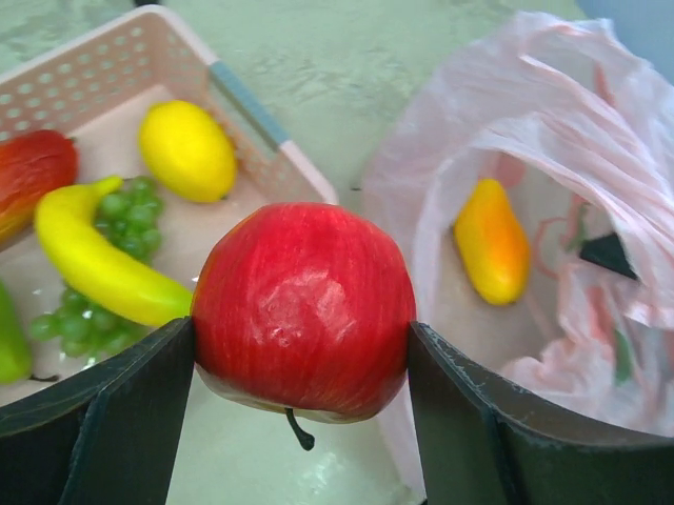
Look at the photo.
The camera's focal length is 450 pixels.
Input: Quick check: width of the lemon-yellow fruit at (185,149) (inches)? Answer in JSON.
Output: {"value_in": 3.3}
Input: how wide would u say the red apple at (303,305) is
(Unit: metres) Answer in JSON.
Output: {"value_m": 0.065}
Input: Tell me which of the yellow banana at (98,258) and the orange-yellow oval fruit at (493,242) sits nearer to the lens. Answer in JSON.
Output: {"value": "yellow banana"}
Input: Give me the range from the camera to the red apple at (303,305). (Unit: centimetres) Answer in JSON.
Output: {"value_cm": 12.2}
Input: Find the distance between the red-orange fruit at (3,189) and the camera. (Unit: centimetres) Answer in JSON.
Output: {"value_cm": 30.2}
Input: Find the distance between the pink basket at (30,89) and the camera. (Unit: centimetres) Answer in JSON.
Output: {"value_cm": 30.5}
